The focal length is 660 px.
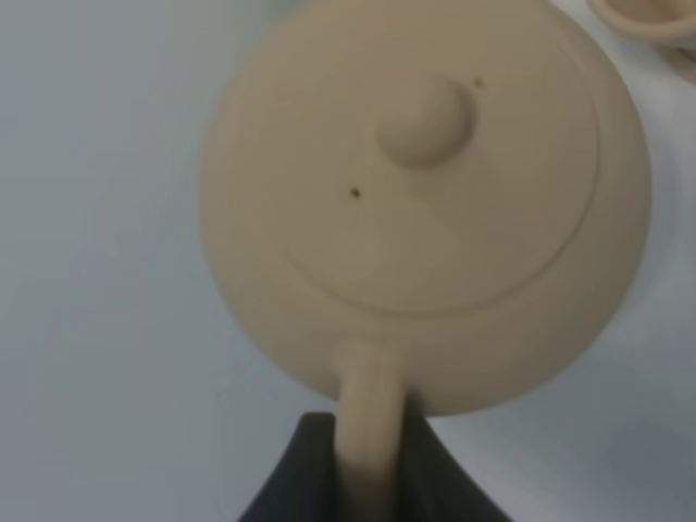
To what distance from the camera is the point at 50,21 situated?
0.299 m

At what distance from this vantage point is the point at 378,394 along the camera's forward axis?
0.095 metres

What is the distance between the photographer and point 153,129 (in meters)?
0.298

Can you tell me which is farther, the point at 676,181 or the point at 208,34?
the point at 208,34

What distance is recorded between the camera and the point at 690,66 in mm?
199

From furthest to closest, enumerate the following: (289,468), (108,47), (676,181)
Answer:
(108,47) → (676,181) → (289,468)

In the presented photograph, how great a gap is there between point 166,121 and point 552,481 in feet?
0.729

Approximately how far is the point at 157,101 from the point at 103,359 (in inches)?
4.72

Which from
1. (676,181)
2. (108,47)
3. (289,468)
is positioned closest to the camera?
(289,468)

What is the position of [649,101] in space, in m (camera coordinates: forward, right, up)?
(0.216, 0.098, 0.050)

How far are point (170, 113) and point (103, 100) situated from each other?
2.9 cm

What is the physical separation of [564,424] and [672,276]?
0.075 metres

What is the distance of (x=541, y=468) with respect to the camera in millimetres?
266

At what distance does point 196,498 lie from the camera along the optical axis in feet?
0.999

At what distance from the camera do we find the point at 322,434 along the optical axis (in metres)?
0.095

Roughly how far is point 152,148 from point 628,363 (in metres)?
0.214

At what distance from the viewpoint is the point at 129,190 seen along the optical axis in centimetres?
29.8

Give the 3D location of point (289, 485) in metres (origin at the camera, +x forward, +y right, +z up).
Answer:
(0.080, -0.007, -0.028)

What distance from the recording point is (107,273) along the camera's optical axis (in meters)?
0.302

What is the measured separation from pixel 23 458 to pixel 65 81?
0.177 meters

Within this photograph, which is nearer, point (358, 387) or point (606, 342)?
point (358, 387)

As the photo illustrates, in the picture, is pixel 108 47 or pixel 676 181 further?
pixel 108 47

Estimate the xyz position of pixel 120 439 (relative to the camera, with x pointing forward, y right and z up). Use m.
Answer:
(0.307, -0.104, -0.084)
